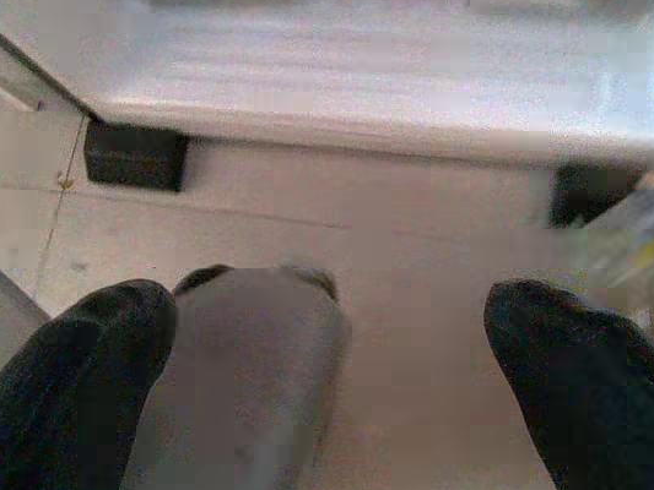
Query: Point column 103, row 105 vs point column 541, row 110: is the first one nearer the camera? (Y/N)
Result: N
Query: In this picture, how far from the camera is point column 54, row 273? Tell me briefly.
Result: About 0.652 m from the camera.
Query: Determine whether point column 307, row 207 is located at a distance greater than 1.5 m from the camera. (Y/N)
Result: N
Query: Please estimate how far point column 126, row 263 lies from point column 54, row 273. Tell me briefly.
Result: Around 0.110 m, point to point.
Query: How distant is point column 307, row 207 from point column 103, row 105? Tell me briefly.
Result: About 0.275 m.
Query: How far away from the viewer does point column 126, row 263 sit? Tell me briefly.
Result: Close to 0.630 m.
